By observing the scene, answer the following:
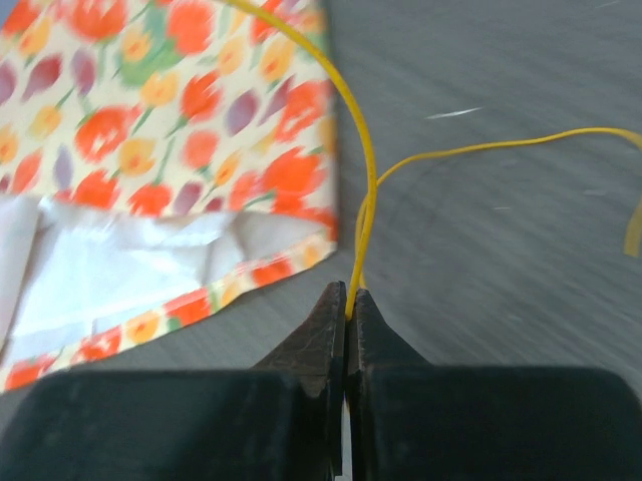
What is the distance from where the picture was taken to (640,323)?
174mm

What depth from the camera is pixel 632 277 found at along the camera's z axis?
17.9 cm

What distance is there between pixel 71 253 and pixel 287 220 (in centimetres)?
17.1

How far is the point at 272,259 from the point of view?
9.80 inches

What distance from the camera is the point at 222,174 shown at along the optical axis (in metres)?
0.262

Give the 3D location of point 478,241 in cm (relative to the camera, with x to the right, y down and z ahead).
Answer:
(7.9, 0.0, 21.1)

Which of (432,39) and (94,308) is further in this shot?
(94,308)

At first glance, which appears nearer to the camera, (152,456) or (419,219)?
(152,456)

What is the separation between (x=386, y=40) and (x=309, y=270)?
5.82 inches

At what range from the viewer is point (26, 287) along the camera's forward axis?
32.4 cm

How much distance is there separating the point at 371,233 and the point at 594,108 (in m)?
0.128

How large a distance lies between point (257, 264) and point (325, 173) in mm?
64

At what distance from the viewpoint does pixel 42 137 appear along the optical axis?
325 millimetres

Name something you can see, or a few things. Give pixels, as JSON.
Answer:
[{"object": "yellow cable", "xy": [372, 171]}]

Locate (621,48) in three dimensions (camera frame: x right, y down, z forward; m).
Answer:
(0.152, -0.097, 0.206)

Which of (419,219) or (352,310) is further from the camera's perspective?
(419,219)

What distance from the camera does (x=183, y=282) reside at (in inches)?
10.67

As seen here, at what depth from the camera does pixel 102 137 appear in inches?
12.10
